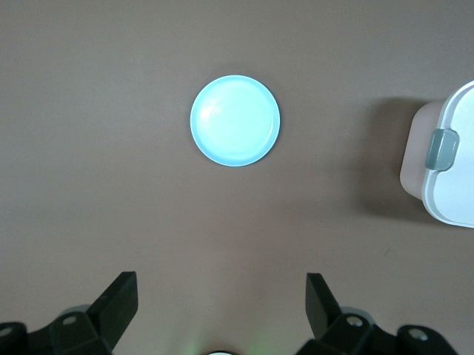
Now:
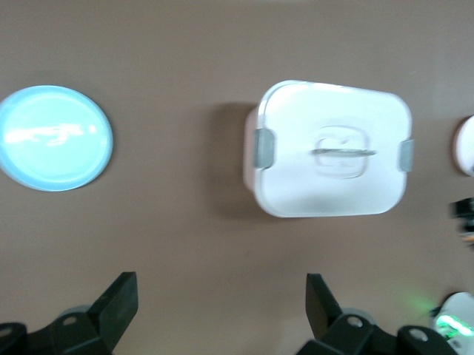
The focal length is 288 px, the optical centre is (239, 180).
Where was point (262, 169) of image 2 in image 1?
[436, 171]
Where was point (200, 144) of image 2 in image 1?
[358, 137]
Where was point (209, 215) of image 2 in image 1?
[355, 207]
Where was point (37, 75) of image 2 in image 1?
[228, 66]
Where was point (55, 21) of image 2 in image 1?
[249, 18]
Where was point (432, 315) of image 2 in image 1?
out of view
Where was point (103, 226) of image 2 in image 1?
[259, 201]
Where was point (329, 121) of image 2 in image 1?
out of view
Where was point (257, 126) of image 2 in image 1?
[439, 126]
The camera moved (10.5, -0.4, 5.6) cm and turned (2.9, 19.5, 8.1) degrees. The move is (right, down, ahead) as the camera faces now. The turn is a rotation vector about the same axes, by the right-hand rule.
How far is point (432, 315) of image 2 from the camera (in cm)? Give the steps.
Match in image 1: out of view, so can't triangulate
Depth by eye ≈ 87.6 cm
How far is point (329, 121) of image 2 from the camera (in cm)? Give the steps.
Match in image 1: out of view, so can't triangulate
Depth by eye ≈ 51.4 cm
